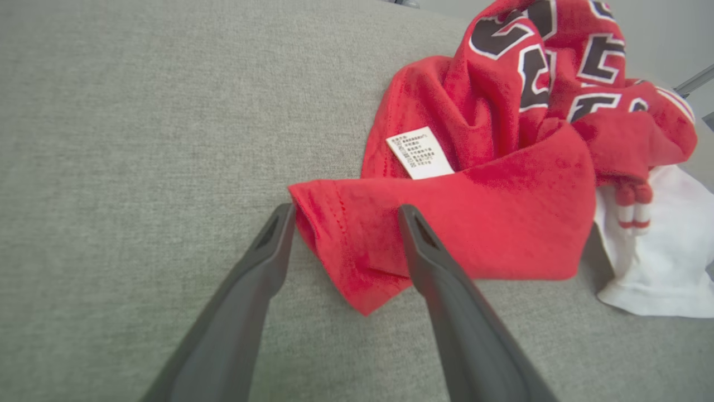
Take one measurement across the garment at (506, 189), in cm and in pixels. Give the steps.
Real size ≈ 13.7 cm
Opposite edges: (406, 66), (574, 273)
Size in the image = √((574 - 406)² + (273 - 66)²) = 267 px
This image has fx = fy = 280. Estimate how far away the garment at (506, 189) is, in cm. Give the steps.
Depth = focal length × real size / size in the image = 280 × 13.7 / 267 = 14.4 cm
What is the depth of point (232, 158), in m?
0.13
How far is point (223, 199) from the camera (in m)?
0.12
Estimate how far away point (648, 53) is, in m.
0.69
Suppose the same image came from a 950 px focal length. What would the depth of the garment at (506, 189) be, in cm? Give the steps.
Depth = focal length × real size / size in the image = 950 × 13.7 / 267 = 48.7 cm
